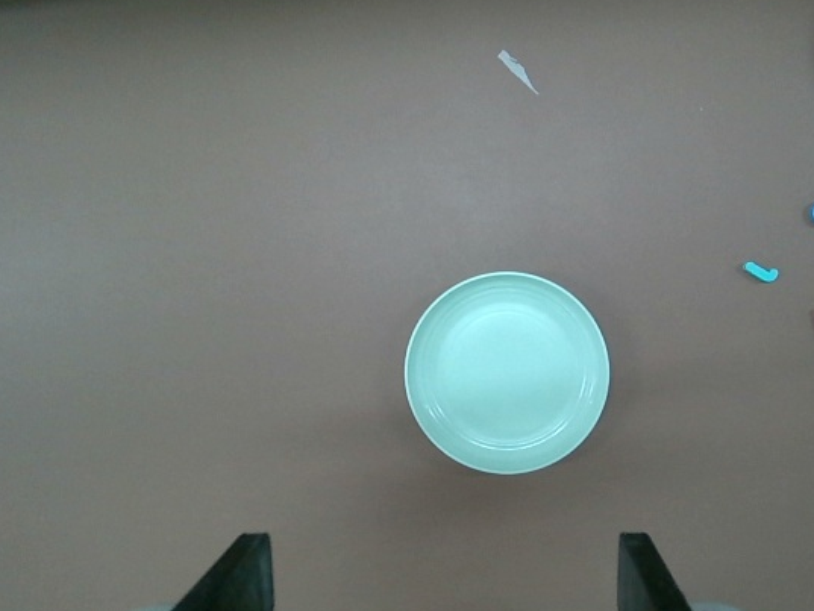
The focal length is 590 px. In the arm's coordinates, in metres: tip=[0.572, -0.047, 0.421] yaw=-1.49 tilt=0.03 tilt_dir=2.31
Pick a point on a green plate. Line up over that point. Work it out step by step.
Green plate: at (507, 366)
Where the gripper would land: (485, 339)
Gap right in the image: about 0.021 m
Gap up in the image: about -0.027 m
Image right, in the arm's axes = (cos(yaw), sin(yaw)) = (cos(-1.49), sin(-1.49)) = (0.081, -0.997)
Image up, in the arm's axes = (-sin(yaw), cos(yaw)) = (0.997, 0.081)
Move = gap right * image right + gap up * image up = 0.021 * (0.081, -0.997) + (-0.027) * (0.997, 0.081) = (-0.025, -0.023) m
Goal = tip + move = (0.572, -0.047) + (-0.025, -0.023) = (0.547, -0.070) m
Length of the move = sqrt((-0.025)^2 + (-0.023)^2) = 0.034 m
Already lined up (within 0.02 m)? 0.034 >= 0.02, so no
